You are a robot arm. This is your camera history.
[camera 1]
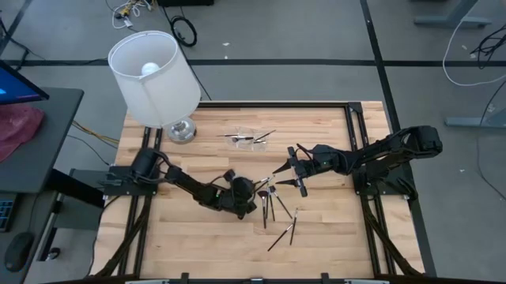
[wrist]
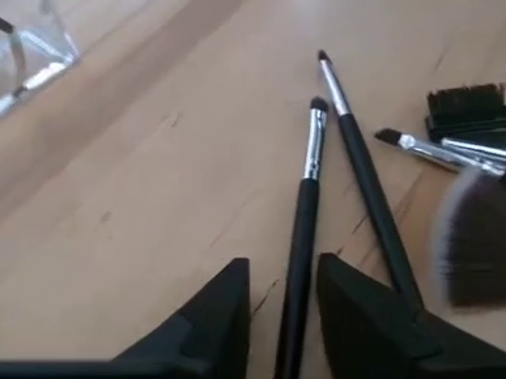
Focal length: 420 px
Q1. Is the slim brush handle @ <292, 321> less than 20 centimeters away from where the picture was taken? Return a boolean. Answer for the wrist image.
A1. true

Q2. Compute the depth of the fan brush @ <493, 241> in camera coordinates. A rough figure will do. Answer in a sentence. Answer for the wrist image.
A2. The fan brush @ <493, 241> sits about 11 centimeters away.

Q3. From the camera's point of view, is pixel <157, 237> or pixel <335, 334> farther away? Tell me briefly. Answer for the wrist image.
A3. Probably pixel <157, 237>.

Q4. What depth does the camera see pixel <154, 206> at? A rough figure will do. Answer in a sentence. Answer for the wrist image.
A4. It's roughly 12 centimeters from the lens.

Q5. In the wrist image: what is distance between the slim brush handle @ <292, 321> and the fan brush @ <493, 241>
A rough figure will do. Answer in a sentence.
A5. My estimate is 5 centimeters.

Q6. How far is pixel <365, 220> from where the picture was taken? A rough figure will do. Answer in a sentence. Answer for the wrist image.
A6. I'd say 11 centimeters.

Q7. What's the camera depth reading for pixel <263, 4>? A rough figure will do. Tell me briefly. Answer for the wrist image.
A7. 17 centimeters.

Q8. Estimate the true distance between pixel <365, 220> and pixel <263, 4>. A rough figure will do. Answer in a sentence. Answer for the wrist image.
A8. The distance is about 10 centimeters.

